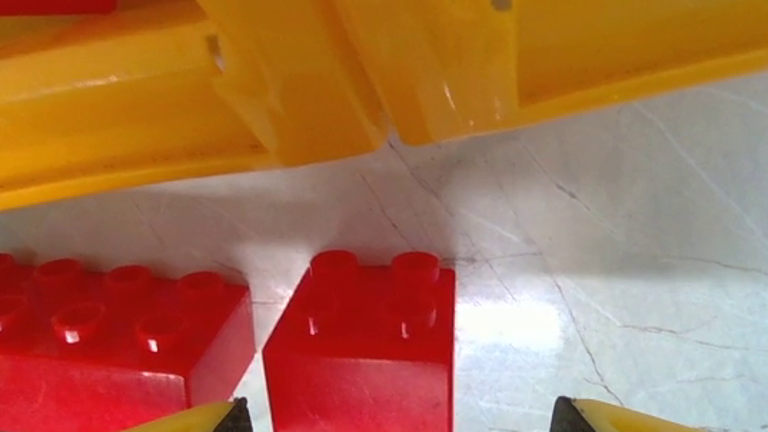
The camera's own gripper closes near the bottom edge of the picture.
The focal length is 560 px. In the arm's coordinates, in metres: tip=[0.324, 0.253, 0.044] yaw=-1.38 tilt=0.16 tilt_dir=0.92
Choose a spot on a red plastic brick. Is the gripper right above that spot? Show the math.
Red plastic brick: pixel (361, 345)
Spot straight below the gripper: (401, 417)
Error right in the image: about -0.007 m
Error up in the image: about 0.012 m
Image right, in the arm's axes = (cos(yaw), sin(yaw)) = (cos(-1.38), sin(-1.38)) = (0.190, -0.982)
Image up, in the arm's axes = (-sin(yaw), cos(yaw)) = (0.982, 0.190)
Move = error right * image right + error up * image up = -0.007 * (0.190, -0.982) + 0.012 * (0.982, 0.190) = (0.010, 0.009) m
New position = tip + move = (0.324, 0.253) + (0.010, 0.009) = (0.334, 0.262) m
Length of the move = sqrt(0.010^2 + 0.009^2) = 0.013 m
Lined up (within 0.02 m)? 0.013 < 0.02, so yes
